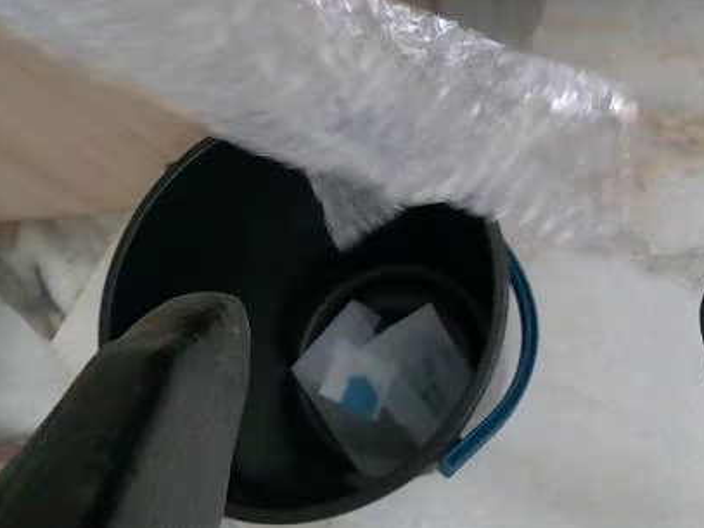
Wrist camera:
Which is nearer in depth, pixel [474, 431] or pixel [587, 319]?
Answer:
That's pixel [474, 431].
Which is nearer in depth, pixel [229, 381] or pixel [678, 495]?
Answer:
That's pixel [229, 381].
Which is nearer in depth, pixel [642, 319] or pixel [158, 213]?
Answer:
That's pixel [158, 213].
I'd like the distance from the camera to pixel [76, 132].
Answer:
Its depth is about 22.3 in.
